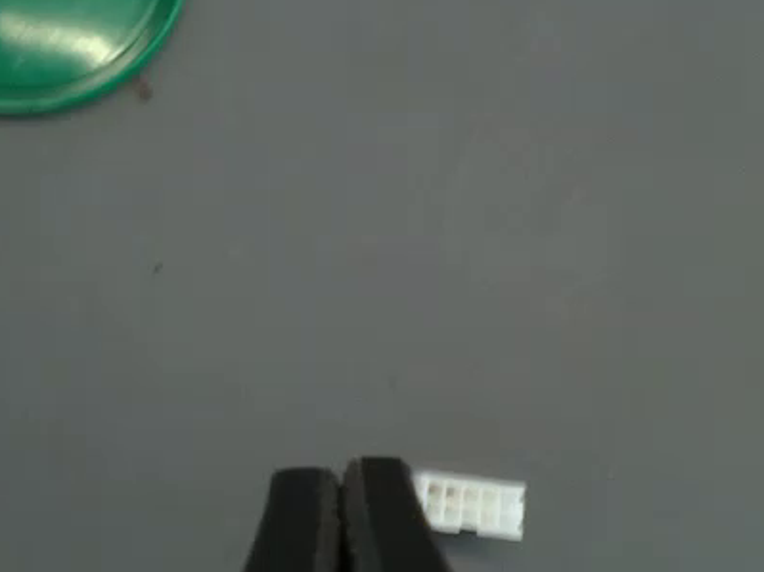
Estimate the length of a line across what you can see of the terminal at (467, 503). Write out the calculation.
True size ≈ 1.3 cm
Edges: (464, 532), (471, 477)
Size in the image = sqrt((471 - 464)^2 + (532 - 477)^2) = 55 px
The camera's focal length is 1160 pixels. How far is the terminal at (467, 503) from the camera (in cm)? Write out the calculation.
Distance = focal length * true size / size in the image = 1160 * 1.3 / 55 = 27.4 cm
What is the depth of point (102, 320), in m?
0.291
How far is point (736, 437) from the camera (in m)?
0.303
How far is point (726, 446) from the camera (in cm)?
30.2
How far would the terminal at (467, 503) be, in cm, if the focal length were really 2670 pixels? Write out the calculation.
Distance = focal length * true size / size in the image = 2670 * 1.3 / 55 = 63.1 cm
